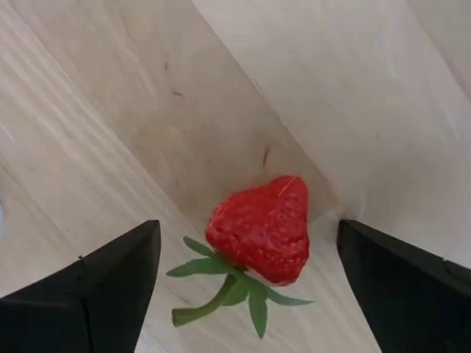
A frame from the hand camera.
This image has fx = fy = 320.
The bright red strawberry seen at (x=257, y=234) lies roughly 2 centimetres from the fingertips.
